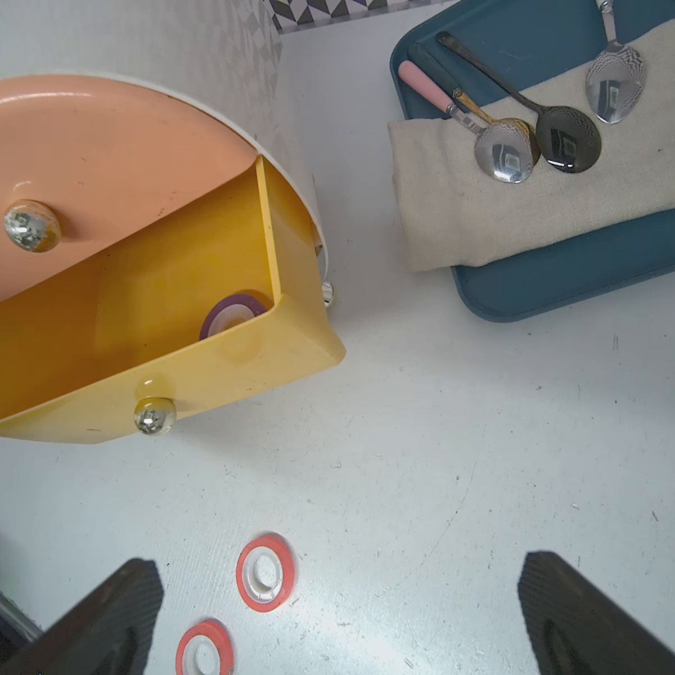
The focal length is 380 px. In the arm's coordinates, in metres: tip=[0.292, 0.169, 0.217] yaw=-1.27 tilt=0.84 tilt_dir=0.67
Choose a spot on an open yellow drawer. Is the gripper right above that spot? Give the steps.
Open yellow drawer: at (243, 362)
Spot straight below the gripper: (423, 511)
Offset right in the picture ≈ -0.069 m
Offset up in the picture ≈ 0.074 m
Picture right, in the arm's axes = (cos(yaw), sin(yaw)) = (cos(-1.27), sin(-1.27)) = (0.296, -0.955)
Picture up, in the arm's axes = (-sin(yaw), cos(yaw)) = (0.955, 0.296)
Move = offset right × picture right + offset up × picture up = -0.069 × (0.296, -0.955) + 0.074 × (0.955, 0.296) = (0.050, 0.088) m
Target = tip + move = (0.292, 0.169) + (0.050, 0.088) = (0.342, 0.257) m
Length of the move = √(0.050² + 0.088²) = 0.101 m
Lined up (within 0.02 m)? 0.101 ≥ 0.02, so no
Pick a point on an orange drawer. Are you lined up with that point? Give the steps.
Orange drawer: at (41, 156)
Spot straight below the gripper: (423, 511)
Offset right in the picture ≈ -0.129 m
Offset up in the picture ≈ 0.146 m
Picture right, in the arm's axes = (cos(yaw), sin(yaw)) = (cos(-1.27), sin(-1.27)) = (0.296, -0.955)
Picture up, in the arm's axes = (-sin(yaw), cos(yaw)) = (0.955, 0.296)
Move = offset right × picture right + offset up × picture up = -0.129 × (0.296, -0.955) + 0.146 × (0.955, 0.296) = (0.101, 0.166) m
Target = tip + move = (0.292, 0.169) + (0.101, 0.166) = (0.393, 0.335) m
Length of the move = √(0.101² + 0.166²) = 0.194 m
Lined up (within 0.02 m)? 0.194 ≥ 0.02, so no
